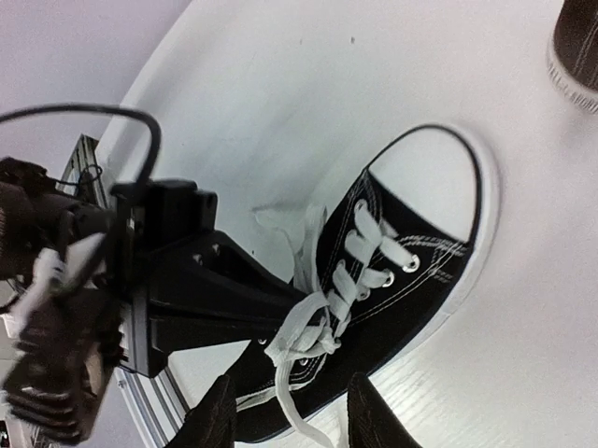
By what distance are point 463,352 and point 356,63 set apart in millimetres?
226

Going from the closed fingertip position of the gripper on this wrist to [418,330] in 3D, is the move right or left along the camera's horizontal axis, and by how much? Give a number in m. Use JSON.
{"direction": "right", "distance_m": 0.063}

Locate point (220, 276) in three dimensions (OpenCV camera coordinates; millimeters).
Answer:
(-32, 23, 140)

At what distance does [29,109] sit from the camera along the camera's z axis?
42.9 cm

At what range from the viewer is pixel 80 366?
0.247 ft

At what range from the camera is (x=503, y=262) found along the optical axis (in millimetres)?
155

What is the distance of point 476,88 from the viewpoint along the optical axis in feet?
0.588

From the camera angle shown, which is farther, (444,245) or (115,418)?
(115,418)

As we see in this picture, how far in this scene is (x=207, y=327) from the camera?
0.136m

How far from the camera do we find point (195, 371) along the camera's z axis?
27.3cm

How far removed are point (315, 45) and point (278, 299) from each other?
0.236 meters

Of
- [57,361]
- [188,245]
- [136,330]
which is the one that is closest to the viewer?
[57,361]

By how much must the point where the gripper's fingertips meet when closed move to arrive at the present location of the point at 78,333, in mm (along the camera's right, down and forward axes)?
(-66, -19, -16)

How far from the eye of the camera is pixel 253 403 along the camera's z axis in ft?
0.577

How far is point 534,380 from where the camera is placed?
5.07 inches

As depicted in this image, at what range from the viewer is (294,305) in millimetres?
147

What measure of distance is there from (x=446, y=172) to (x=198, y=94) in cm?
31.3

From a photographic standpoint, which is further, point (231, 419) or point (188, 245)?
point (188, 245)

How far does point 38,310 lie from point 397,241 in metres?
0.155

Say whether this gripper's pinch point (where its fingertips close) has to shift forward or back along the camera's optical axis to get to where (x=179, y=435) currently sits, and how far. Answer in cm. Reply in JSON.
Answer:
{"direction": "back", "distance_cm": 3.3}

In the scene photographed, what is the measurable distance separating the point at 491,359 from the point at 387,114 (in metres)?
0.175

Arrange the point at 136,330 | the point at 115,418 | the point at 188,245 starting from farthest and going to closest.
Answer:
1. the point at 115,418
2. the point at 188,245
3. the point at 136,330

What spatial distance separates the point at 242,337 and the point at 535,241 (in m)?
0.165

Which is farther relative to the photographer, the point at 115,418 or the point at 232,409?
the point at 115,418

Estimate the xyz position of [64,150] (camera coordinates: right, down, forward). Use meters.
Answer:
(-0.459, -0.149, 0.529)

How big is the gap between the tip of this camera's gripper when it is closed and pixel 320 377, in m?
0.088

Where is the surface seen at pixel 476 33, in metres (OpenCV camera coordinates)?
(0.136, -0.142, 0.183)
